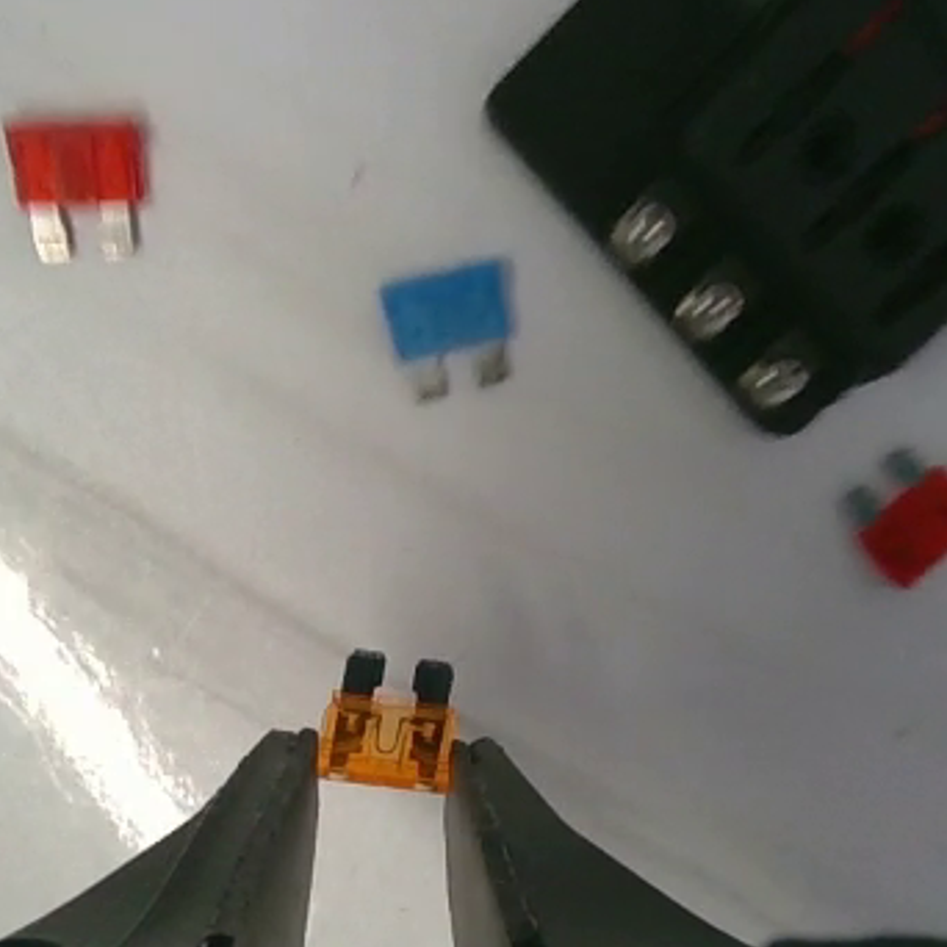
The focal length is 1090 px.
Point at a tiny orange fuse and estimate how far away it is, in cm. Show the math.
Position in the image: (377, 743)
Endpoints: (328, 713), (452, 728)
Size in pixels = √((452 − 328)² + (728 − 713)²) = 125 px
True size ≈ 1.7 cm
Distance from the camera = focal length × true size / size in pixels = 1090 × 1.7 / 125 = 14.8 cm
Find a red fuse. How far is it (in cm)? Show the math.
Position in the image: (70, 161)
Endpoints: (17, 189), (145, 189)
Size in pixels = 145 − 17 = 128 px
True size ≈ 1.9 cm
Distance from the camera = focal length × true size / size in pixels = 1090 × 1.9 / 128 = 16.2 cm
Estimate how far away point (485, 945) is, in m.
0.09
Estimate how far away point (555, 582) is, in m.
0.18
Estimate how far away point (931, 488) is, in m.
0.18
